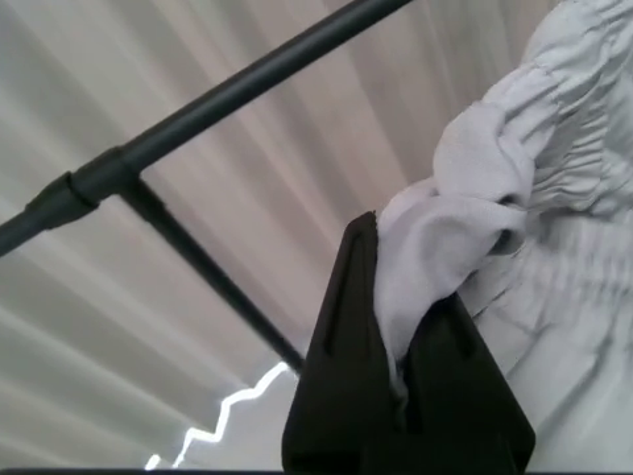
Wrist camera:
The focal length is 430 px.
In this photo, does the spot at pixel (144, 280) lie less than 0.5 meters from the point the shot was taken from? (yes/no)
No.
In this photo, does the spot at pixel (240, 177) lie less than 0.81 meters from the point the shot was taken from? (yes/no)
No.
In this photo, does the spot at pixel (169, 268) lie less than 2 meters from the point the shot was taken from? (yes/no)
Yes.
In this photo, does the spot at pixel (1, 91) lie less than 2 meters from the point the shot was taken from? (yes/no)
Yes.
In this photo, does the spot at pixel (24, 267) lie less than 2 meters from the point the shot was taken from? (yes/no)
Yes.
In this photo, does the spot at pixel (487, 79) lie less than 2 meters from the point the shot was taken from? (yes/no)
Yes.
